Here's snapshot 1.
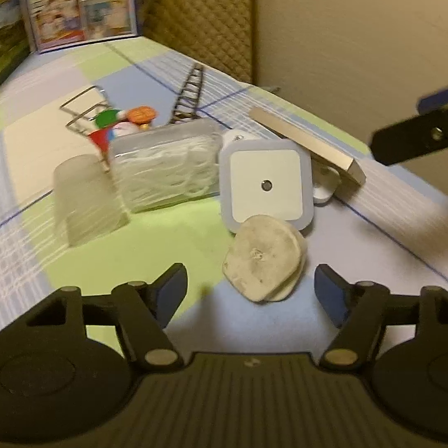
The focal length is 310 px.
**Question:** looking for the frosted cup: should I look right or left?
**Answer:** left

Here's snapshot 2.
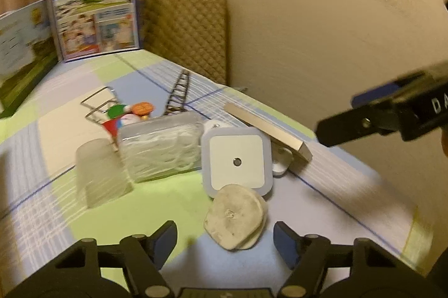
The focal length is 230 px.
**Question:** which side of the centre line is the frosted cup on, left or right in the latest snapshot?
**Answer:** left

